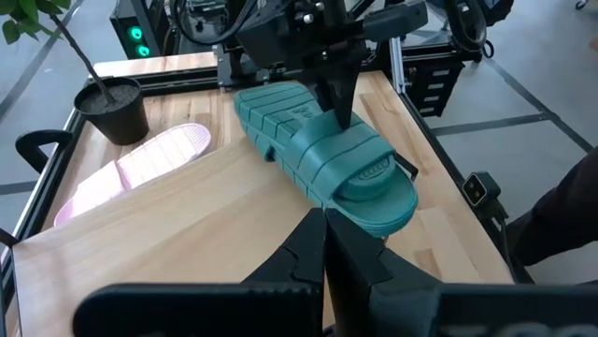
lateral move to align with the green slide at (337, 163): 2.5 cm to the right
the green slide at (337, 163) observed depth: 29.9 cm
